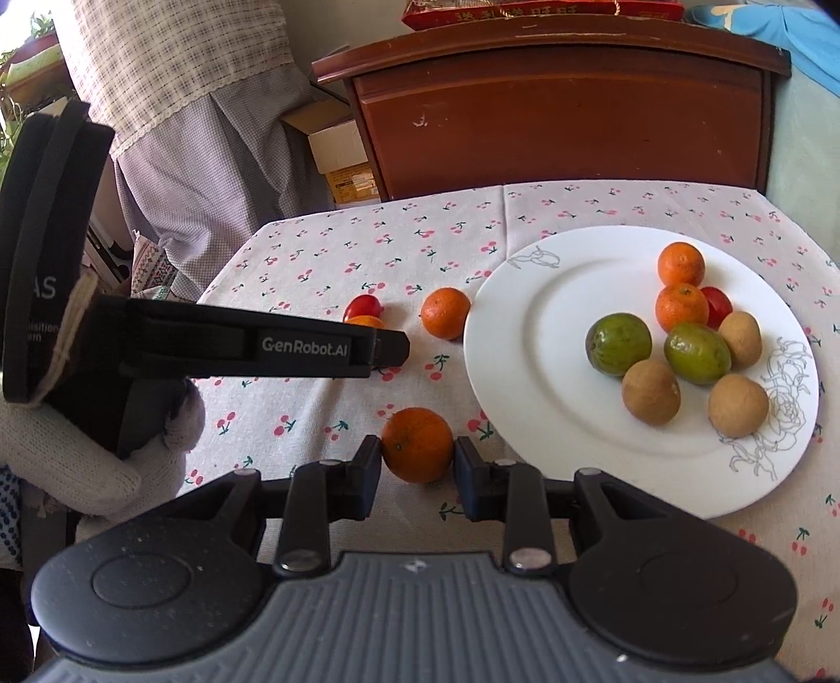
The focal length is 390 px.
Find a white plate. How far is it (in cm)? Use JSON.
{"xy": [561, 413], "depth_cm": 16.2}
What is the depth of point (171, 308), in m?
0.087
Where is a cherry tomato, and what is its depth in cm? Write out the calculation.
Pixel: (366, 304)
Endpoints: (346, 309), (381, 304)
Apparent span = √((381 − 346)² + (309 − 304)²) = 35 px
Actual span ≈ 2.2 cm
Distance = focal length × actual span / apparent span = 390 × 2.2 / 35 = 24.5 cm
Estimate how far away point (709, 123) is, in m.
0.247
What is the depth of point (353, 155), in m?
0.513
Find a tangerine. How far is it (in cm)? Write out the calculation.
Pixel: (418, 444)
Endpoints: (417, 407), (417, 483)
Apparent span = 483 − 407 = 76 px
Actual span ≈ 2.7 cm
Distance = focal length × actual span / apparent span = 390 × 2.7 / 76 = 13.9 cm
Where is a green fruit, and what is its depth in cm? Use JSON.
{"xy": [619, 340], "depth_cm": 15.6}
